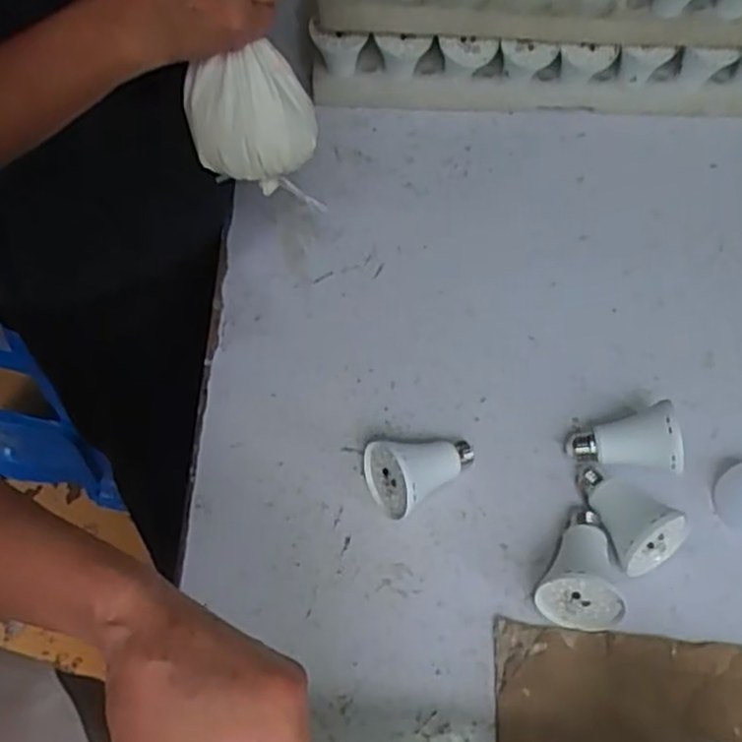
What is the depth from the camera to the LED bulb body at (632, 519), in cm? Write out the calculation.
Edge pixels: (588, 463), (648, 572)
True span across the view ≈ 10.2 cm
Span in pixels = √((648 − 588)² + (572 − 463)²) = 124 px
Focal length ≈ 770 px
Distance from the camera = focal length × true span / span in pixels = 770 × 10.2 / 124 = 63.3 cm
